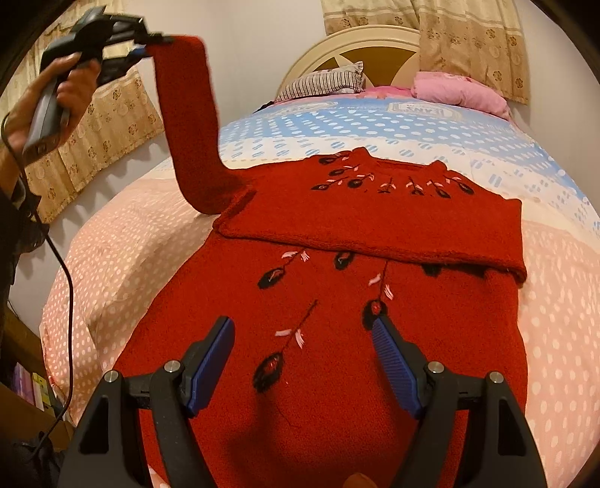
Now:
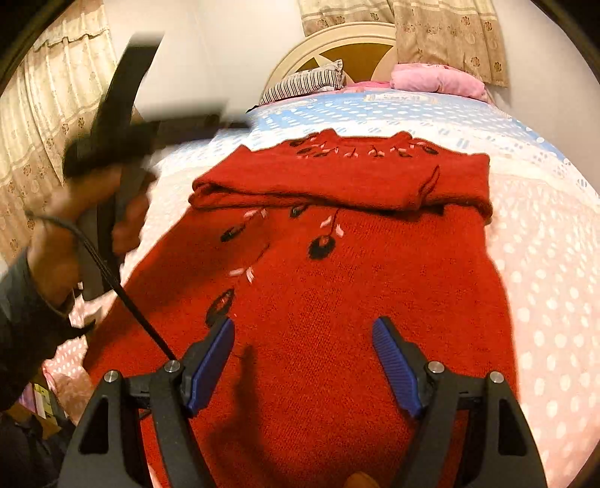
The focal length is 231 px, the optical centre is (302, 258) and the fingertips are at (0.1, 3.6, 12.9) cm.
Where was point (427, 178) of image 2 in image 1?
[466, 228]
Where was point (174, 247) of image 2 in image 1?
[202, 284]
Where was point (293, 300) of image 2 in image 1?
[345, 368]
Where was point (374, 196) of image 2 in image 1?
[416, 247]
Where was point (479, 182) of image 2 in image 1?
[515, 239]
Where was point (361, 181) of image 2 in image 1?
[401, 224]
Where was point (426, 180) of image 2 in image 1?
[466, 230]
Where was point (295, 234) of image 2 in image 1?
[343, 291]
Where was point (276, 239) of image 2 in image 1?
[322, 295]
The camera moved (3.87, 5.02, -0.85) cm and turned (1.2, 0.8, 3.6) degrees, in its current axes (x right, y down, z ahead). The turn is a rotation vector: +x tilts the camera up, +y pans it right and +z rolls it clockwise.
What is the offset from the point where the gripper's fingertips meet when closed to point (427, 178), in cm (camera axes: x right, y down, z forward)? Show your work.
Same point in image 1: (466, 228)
Lens distortion: too large to triangulate
Depth ~ 19.5 cm
Right of the camera ~ 12.4 cm
Down from the camera ~ -7.9 cm
From the fingertips = (right, down, depth) - fingertips = (12.4, -7.9, 19.5) - (0.1, 3.6, 12.9) = (12.3, -11.5, 6.6) cm
If I closed now, would that point be between the fingertips? no
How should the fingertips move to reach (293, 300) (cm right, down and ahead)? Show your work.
Same point in image 1: (345, 368)
Lens distortion: too large to triangulate
Depth ~ 14.3 cm
Right of the camera = (x - centre x) * depth / focal length = (293 - 302) * 14.3 / 231 = -0.6 cm
Down from the camera = (y - centre y) * depth / focal length = (300 - 258) * 14.3 / 231 = 2.6 cm
From the fingertips = (right, down, depth) - fingertips = (-0.6, 2.6, 14.3) - (0.1, 3.6, 12.9) = (-0.7, -1.0, 1.4) cm
If I closed now, would that point be between the fingertips? no
